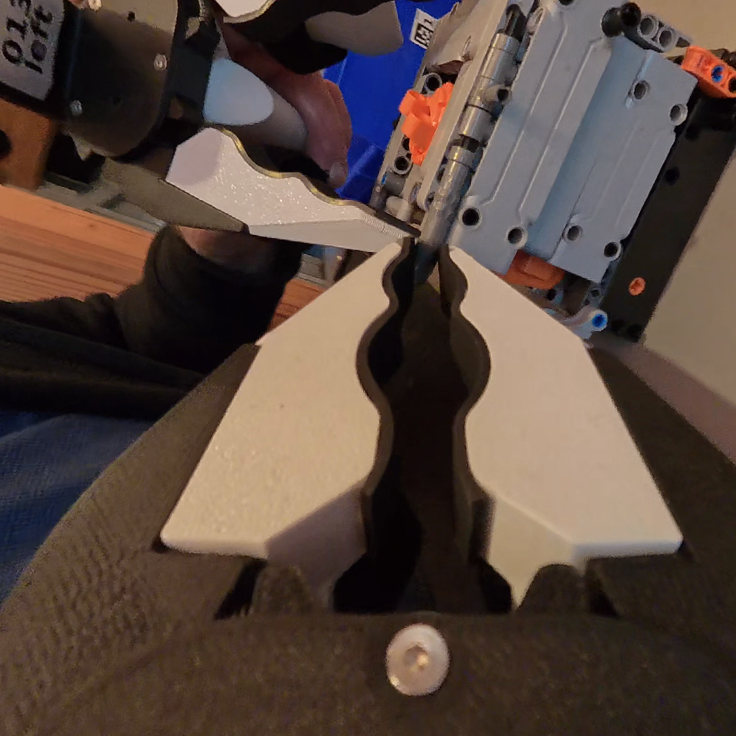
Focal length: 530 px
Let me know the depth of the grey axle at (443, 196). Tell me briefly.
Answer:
Around 14.6 cm.
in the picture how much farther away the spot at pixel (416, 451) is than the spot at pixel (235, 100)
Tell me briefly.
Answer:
My estimate is 11.3 cm.
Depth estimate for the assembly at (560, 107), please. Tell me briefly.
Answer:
Looks like 13.9 cm.
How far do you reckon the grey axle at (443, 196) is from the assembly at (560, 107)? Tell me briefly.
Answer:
It comes to 4.3 cm.
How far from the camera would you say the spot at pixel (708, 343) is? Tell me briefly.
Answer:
It's 16.5 cm away.
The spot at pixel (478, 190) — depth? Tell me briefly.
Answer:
Roughly 14.5 cm.
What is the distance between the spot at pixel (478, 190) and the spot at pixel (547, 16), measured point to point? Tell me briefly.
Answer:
Close to 4.9 cm.
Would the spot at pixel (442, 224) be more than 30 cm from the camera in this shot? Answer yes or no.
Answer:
No
